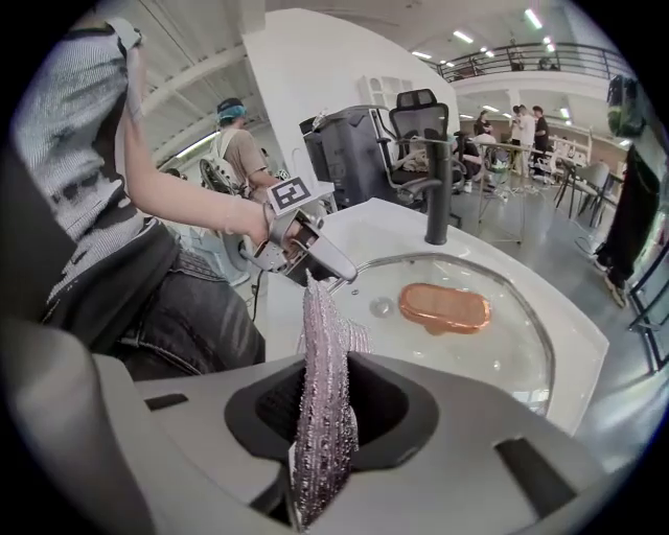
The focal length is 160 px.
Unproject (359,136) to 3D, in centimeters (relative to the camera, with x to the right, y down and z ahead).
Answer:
(18.1, -108.2, 104.3)

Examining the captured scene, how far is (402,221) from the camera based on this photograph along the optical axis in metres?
0.376

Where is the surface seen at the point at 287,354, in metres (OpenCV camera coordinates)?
(-0.061, 0.107, 0.180)

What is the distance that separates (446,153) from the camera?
0.178 m

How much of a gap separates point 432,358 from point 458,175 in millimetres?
1244

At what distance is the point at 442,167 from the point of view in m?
0.193

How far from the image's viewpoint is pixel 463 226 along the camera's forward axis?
1.110 metres

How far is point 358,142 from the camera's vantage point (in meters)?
1.070

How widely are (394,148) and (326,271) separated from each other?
1.483 m

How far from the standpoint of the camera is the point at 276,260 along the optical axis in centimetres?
22.0

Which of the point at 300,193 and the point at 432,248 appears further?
the point at 432,248

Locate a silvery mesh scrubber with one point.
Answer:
[319,346]

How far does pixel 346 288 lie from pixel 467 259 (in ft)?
0.699

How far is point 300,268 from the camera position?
0.864 feet

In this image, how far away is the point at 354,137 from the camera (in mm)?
1041

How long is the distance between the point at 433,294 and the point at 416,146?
1.478 metres

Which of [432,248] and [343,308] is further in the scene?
[432,248]

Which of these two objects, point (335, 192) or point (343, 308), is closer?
point (343, 308)
